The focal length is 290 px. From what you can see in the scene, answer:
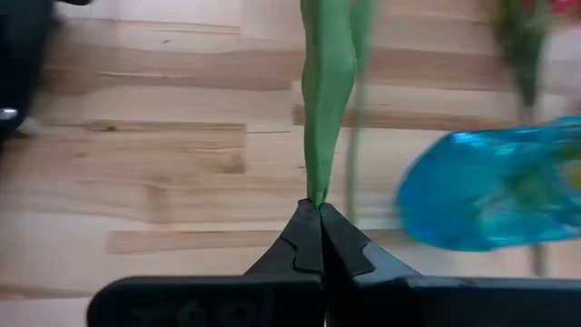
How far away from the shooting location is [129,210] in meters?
0.217

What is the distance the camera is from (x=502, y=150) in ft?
0.464

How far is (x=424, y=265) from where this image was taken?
9.13 inches

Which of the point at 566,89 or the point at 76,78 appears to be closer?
the point at 76,78

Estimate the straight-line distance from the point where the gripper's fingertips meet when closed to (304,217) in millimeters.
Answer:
21

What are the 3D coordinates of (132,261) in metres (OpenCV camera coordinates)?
(-0.114, 0.068, 0.207)

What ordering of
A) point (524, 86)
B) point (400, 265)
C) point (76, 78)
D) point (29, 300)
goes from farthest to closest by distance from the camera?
point (524, 86)
point (76, 78)
point (29, 300)
point (400, 265)

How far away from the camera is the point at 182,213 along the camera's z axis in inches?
8.69

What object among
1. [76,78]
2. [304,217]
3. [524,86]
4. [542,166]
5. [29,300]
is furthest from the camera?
[524,86]

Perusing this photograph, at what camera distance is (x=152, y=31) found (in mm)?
261

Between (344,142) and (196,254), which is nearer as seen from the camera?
(196,254)

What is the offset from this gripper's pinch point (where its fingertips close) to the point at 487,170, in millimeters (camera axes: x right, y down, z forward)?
(85, -17, 33)

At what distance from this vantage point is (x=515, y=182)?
0.134m

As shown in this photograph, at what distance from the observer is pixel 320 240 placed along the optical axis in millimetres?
77

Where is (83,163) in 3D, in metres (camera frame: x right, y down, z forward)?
(-0.159, -0.001, 0.222)

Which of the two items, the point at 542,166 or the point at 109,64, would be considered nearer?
the point at 542,166

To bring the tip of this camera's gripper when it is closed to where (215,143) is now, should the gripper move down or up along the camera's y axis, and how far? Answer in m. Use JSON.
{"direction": "up", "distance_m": 0.038}

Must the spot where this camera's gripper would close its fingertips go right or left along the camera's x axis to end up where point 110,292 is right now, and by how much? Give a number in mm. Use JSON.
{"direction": "left", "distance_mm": 32}

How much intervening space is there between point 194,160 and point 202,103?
0.166 ft

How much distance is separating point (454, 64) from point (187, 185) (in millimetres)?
278

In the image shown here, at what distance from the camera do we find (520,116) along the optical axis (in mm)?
284

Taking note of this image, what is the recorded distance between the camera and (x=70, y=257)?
0.665 feet

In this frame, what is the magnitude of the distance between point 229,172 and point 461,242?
6.48 inches

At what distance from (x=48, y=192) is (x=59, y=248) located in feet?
0.140

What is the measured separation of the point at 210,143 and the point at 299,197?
0.084m

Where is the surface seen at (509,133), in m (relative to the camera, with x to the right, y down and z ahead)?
(0.109, -0.016, 0.146)

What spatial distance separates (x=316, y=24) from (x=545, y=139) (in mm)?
118
